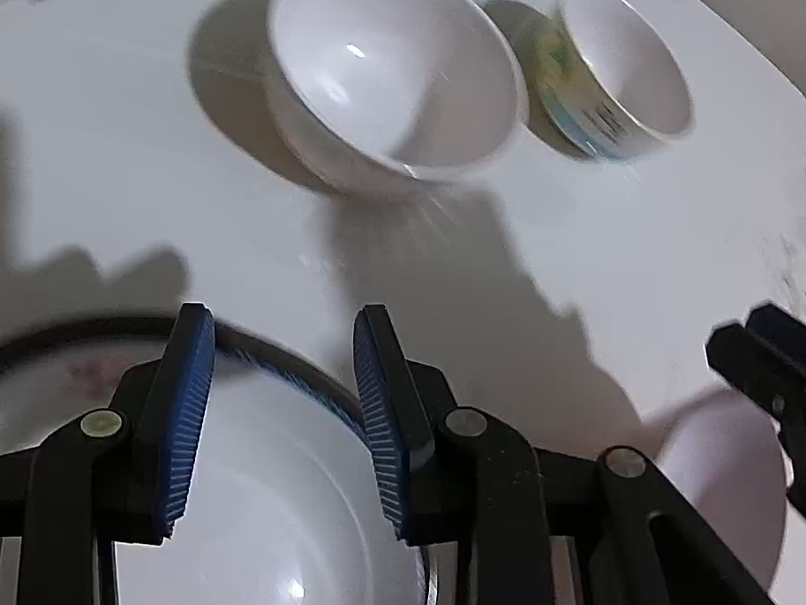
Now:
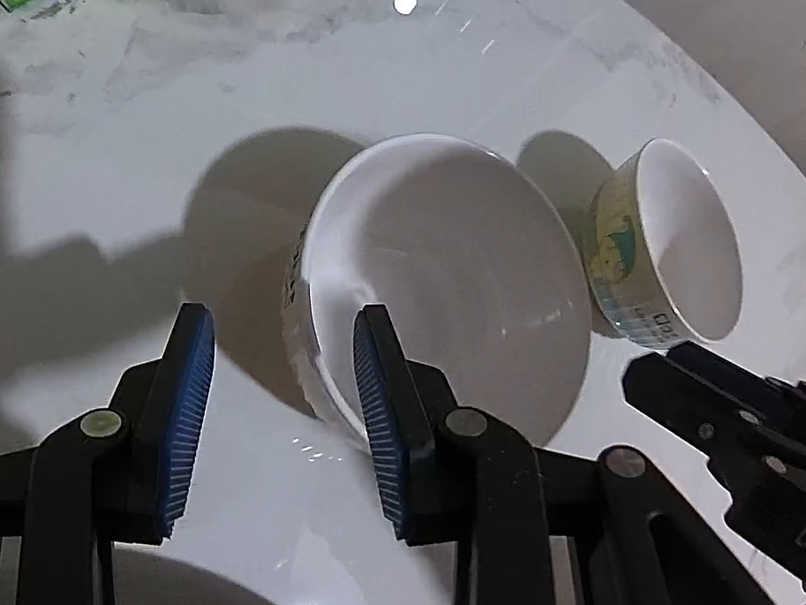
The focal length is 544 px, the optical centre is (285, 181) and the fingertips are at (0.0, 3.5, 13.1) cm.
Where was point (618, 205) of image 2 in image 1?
[550, 27]
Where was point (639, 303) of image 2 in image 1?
[583, 104]
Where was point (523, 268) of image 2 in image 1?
[463, 60]
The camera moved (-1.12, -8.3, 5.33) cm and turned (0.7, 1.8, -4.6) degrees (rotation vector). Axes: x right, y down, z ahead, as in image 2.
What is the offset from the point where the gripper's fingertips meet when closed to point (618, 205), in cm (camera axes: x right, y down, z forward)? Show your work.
Match in image 1: (550, 27)
Lens distortion: too large to triangulate
Depth by eye ≈ 22.6 cm
Right of the camera ≈ 16.0 cm
Down from the camera ≈ 1.1 cm
Offset = (right, down, depth) - fingertips = (16.0, 1.1, 22.6) - (0.0, 3.5, 13.1) = (16.0, -2.4, 9.5) cm
Between the fingers? no
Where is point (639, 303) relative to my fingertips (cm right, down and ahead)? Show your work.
Match in image 1: (583, 104)
Lens distortion: too large to triangulate
Depth by eye ≈ 21.0 cm
Right of the camera ≈ 16.5 cm
Down from the camera ≈ 5.7 cm
Offset = (right, down, depth) - fingertips = (16.5, 5.7, 21.0) - (0.0, 3.5, 13.1) = (16.5, 2.2, 7.9) cm
Between the fingers? no
